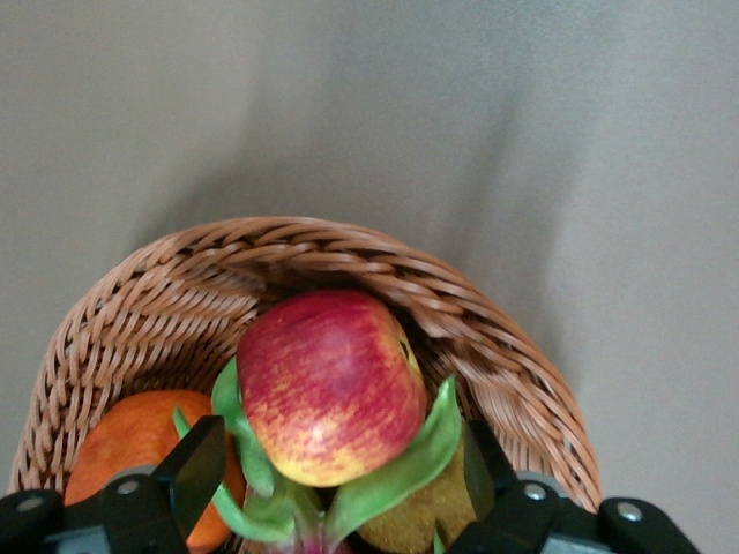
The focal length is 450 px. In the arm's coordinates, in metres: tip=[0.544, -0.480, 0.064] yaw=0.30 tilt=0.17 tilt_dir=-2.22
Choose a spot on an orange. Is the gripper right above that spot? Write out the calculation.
Orange: pixel (133, 443)
Spot straight below the gripper: (344, 451)
Offset right in the image ≈ -0.088 m
Offset up in the image ≈ -0.004 m
Image right, in the arm's axes = (cos(yaw), sin(yaw)) = (cos(0.30), sin(0.30)) = (0.955, 0.296)
Image up, in the arm's axes = (-sin(yaw), cos(yaw)) = (-0.296, 0.955)
Move = offset right * image right + offset up * image up = -0.088 * (0.955, 0.296) + (-0.004) * (-0.296, 0.955) = (-0.083, -0.030) m
Target = tip + move = (0.544, -0.480) + (-0.083, -0.030) = (0.461, -0.510) m
Length of the move = sqrt((-0.083)^2 + (-0.030)^2) = 0.088 m
Lined up (within 0.02 m)? 0.088 >= 0.02, so no
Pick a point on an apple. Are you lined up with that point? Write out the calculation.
Apple: pixel (330, 402)
Spot straight below the gripper: (344, 451)
Offset right in the image ≈ 0.000 m
Offset up in the image ≈ 0.026 m
Image right, in the arm's axes = (cos(yaw), sin(yaw)) = (cos(0.30), sin(0.30)) = (0.955, 0.296)
Image up, in the arm's axes = (-sin(yaw), cos(yaw)) = (-0.296, 0.955)
Move = offset right * image right + offset up * image up = 0.000 * (0.955, 0.296) + 0.026 * (-0.296, 0.955) = (-0.008, 0.025) m
Target = tip + move = (0.544, -0.480) + (-0.008, 0.025) = (0.536, -0.455) m
Length of the move = sqrt((-0.008)^2 + 0.025^2) = 0.026 m
Lined up (within 0.02 m)? 0.026 >= 0.02, so no
